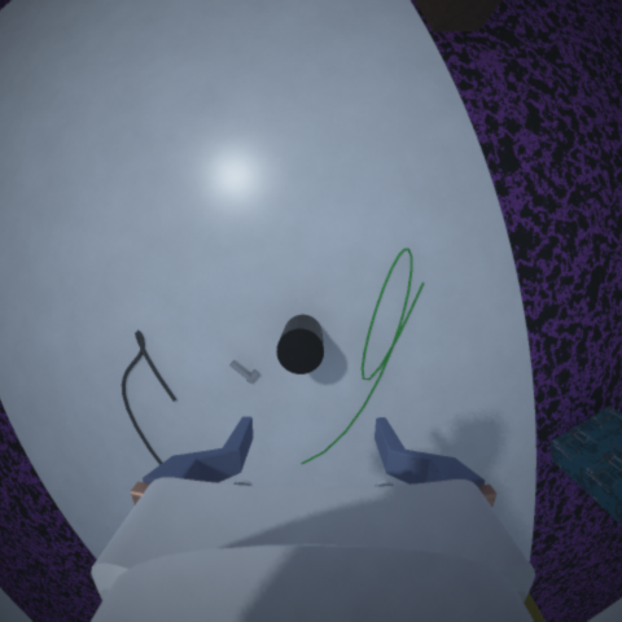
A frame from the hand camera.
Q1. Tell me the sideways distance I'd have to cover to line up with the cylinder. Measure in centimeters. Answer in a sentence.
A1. The TCP must translate sideways to align with the cylinder, by 1.2 cm to the left.

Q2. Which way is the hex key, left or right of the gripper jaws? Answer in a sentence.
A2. For alignment with the hex key, the direction of travel is left.

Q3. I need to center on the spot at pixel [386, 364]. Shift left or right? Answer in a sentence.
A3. For alignment with the spot at pixel [386, 364], the direction of travel is right.

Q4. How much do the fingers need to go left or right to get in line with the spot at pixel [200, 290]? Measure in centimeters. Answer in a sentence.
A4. The lateral shift required before the jaws line up with the spot at pixel [200, 290] is 13.3 cm to the left.

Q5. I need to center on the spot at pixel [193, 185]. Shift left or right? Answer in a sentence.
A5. For alignment with the spot at pixel [193, 185], the direction of travel is left.

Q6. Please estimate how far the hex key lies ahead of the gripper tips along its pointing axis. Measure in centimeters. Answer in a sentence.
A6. Moving straight along its axis, the tool tip reaches the level of the hex key after 24.9 cm.

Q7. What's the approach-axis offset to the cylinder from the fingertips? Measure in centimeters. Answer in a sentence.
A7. Depth-wise, along the approach, the cylinder lies in front of the fingers by 17.6 cm.

